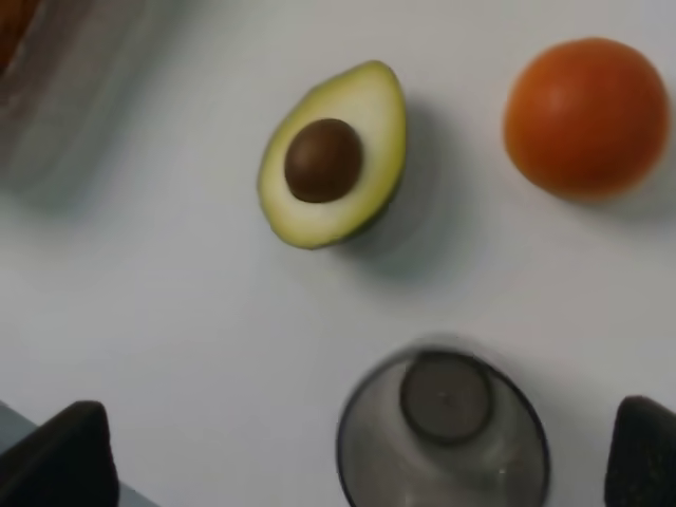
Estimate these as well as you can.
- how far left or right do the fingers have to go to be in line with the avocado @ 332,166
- It's 0.6 centimetres left.
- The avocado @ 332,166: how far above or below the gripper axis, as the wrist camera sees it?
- Jog 0.7 centimetres up.
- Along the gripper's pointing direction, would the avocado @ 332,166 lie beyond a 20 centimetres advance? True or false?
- false
